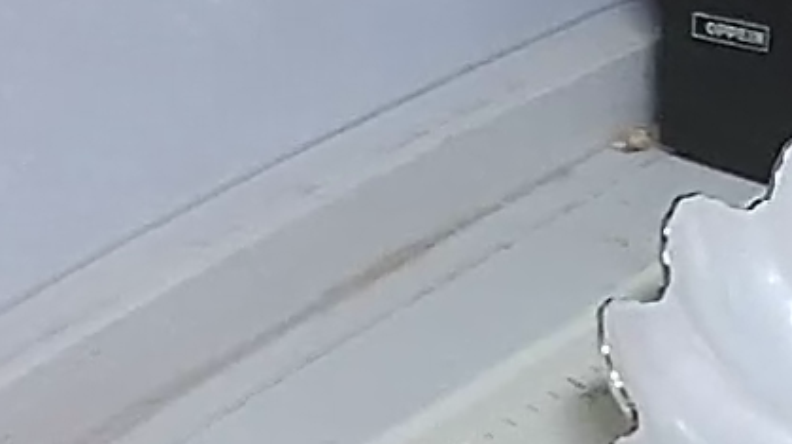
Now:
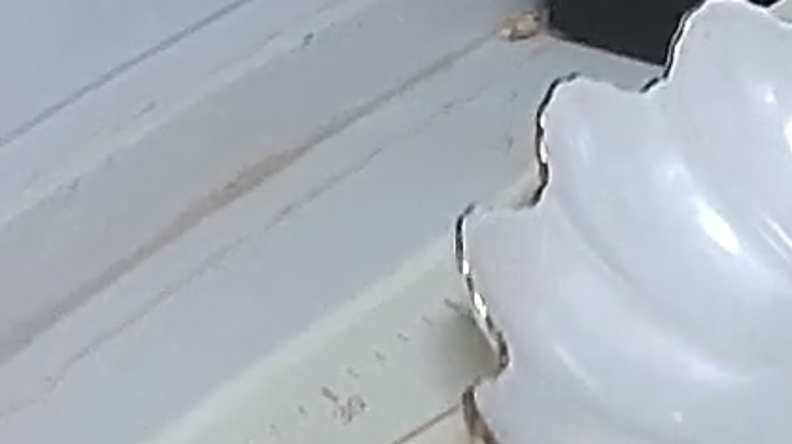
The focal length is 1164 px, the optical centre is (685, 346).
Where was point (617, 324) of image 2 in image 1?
[721, 402]
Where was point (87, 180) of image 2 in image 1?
[251, 251]
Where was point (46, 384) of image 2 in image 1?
[207, 426]
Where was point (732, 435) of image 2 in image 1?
out of view
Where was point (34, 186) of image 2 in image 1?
[204, 253]
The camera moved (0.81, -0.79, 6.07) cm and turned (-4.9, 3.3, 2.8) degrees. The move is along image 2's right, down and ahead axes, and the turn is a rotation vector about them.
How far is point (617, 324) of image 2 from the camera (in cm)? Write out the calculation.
Same point in image 1: (721, 402)
Lens distortion: small
Corrected for the turn = (721, 402) rotated by (4.9, -3.3, -2.8) degrees = (654, 302)
Parallax in x = 654 − 617 = 37 px
Pixels from centre = 654 − 685 = -31 px
Depth = (focal length × move right − pixels from centre × move ahead) / parallax = (1164 × 0.81 − (-31) × 6.07) / 37 = (942.84 − (-188.17)) / 37 = 1131.01 / 37 = 30.6 cm
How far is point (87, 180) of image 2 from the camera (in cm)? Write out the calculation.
Same point in image 1: (251, 251)
Lens distortion: too large to triangulate
Estimated depth ≈ 36.5 cm
